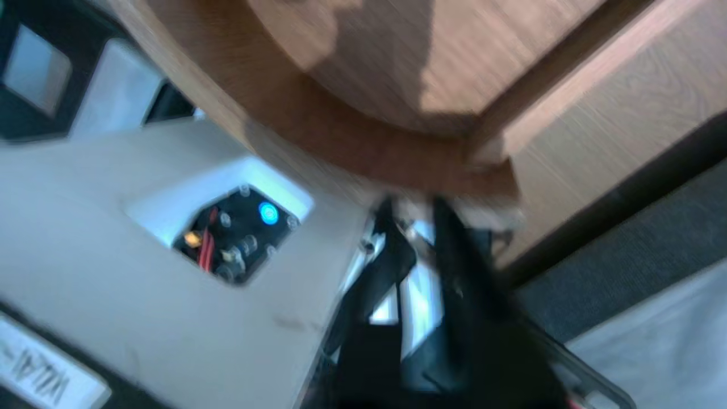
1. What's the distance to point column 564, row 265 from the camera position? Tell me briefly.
71.9 centimeters, roughly.
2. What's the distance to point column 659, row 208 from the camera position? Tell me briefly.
61.9 centimeters, roughly.
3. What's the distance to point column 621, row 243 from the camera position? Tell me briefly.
63.3 centimeters, roughly.
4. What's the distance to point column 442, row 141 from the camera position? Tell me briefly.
27.2 centimeters, roughly.
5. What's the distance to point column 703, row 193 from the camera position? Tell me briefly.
56.9 centimeters, roughly.
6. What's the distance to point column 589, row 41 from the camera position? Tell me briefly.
19.8 centimeters, roughly.
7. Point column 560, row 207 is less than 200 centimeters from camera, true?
Yes
